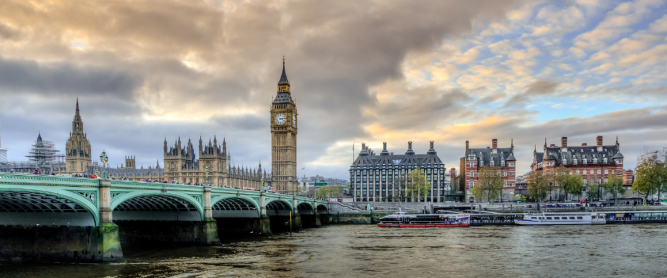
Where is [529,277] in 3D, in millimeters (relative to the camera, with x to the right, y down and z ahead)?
(13385, 9443, 35219)

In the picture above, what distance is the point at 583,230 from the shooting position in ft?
231

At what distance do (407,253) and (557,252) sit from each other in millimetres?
13588

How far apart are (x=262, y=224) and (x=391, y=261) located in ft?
101

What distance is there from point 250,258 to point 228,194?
16.7m

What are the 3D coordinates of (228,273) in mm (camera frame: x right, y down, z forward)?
(-7500, 9567, 36719)

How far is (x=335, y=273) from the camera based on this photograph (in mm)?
37500

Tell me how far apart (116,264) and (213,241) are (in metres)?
16.5

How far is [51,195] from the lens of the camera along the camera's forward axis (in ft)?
117

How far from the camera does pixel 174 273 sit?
120 feet

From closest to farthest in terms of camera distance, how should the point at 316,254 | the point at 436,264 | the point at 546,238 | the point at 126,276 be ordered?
1. the point at 126,276
2. the point at 436,264
3. the point at 316,254
4. the point at 546,238

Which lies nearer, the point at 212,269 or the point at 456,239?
the point at 212,269

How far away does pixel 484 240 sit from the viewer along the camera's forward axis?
58.6 metres

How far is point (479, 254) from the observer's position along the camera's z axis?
1832 inches

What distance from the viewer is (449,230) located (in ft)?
247

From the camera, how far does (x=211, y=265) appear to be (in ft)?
131

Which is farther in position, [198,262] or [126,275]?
[198,262]

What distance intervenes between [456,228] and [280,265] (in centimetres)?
4507

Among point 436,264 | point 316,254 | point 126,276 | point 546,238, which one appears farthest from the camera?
point 546,238

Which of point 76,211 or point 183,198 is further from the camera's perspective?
point 183,198

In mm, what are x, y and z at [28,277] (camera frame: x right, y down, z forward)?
(-20183, 9133, 34062)

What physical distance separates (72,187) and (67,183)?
873 millimetres

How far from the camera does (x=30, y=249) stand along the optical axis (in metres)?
40.2
